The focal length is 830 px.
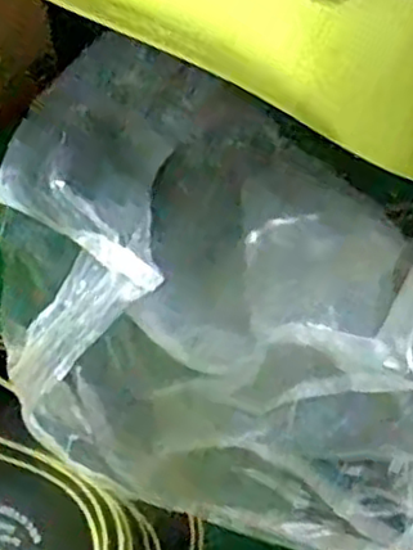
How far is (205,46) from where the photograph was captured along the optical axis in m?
0.351

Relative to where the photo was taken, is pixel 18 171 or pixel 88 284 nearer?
pixel 88 284

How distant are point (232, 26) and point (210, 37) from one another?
0.42 inches

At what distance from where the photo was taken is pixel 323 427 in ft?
0.948

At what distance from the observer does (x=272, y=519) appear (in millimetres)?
333

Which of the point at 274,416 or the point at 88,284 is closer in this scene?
the point at 274,416

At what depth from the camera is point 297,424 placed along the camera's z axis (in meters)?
0.291

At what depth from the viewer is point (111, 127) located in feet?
1.584

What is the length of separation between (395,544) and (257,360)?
85 millimetres

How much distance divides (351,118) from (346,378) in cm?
13.6

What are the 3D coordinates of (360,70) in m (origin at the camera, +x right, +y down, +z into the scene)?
(0.069, -0.092, 0.365)

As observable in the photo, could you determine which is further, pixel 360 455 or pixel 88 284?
pixel 88 284

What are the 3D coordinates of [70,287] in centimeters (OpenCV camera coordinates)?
(-5.8, 0.5, 35.7)

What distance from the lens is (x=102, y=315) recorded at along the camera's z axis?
1.149 ft

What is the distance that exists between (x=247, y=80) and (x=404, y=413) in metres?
0.160

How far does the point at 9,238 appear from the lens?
43.8cm

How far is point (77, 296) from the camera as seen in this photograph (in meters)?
0.355

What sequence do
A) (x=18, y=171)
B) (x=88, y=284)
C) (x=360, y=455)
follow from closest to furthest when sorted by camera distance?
1. (x=360, y=455)
2. (x=88, y=284)
3. (x=18, y=171)

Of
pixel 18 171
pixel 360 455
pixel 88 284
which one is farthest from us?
pixel 18 171

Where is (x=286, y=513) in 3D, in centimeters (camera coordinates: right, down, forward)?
(3.1, 9.0, 33.2)

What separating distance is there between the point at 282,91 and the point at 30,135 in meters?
0.159

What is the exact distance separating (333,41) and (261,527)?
20.3cm

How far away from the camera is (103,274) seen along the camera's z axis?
0.353 m
